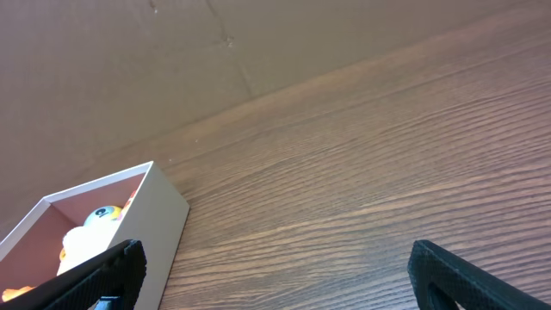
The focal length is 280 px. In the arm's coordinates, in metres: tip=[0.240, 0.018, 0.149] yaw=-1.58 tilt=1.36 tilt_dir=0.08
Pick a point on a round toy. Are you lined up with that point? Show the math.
Round toy: pixel (106, 214)
Where the gripper would land if it went straight down: below the picture
Gap right in the picture ≈ -0.286 m
Gap up in the picture ≈ 0.190 m
Picture right, in the arm's axes = (cos(yaw), sin(yaw)) = (cos(-1.58), sin(-1.58)) = (-0.009, -1.000)
Picture up, in the arm's axes = (-sin(yaw), cos(yaw)) = (1.000, -0.009)
Move = gap right × picture right + gap up × picture up = -0.286 × (-0.009, -1.000) + 0.190 × (1.000, -0.009) = (0.193, 0.284) m
New position = tip + move = (0.240, 0.018) + (0.193, 0.284) = (0.433, 0.302) m
Distance to move = √(0.193² + 0.284²) = 0.343 m
Lined up (within 0.02 m)? 0.343 ≥ 0.02, so no
